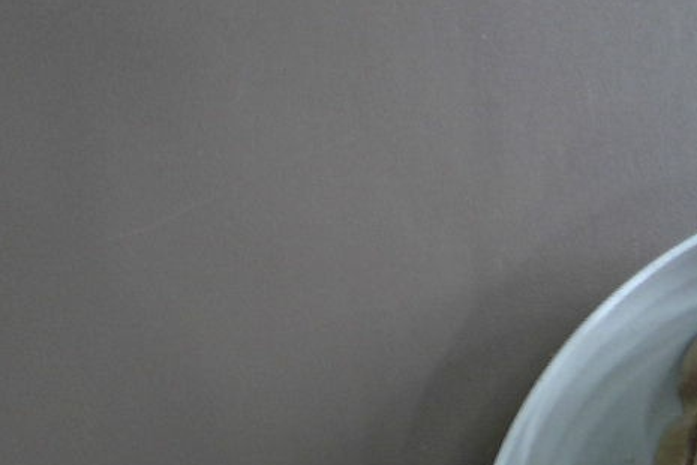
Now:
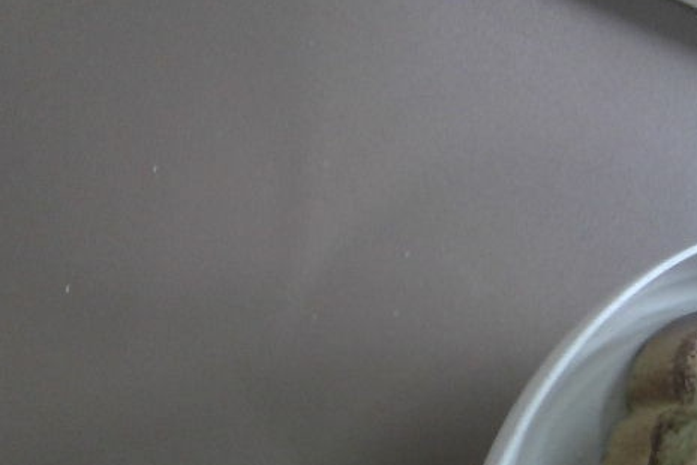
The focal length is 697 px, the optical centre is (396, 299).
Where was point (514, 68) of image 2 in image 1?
out of view
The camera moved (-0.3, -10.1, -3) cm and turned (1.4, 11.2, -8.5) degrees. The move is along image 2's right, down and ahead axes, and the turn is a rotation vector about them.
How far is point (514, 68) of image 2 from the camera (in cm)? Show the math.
Match in image 1: out of view, so can't triangulate
Depth by eye ≈ 23.4 cm
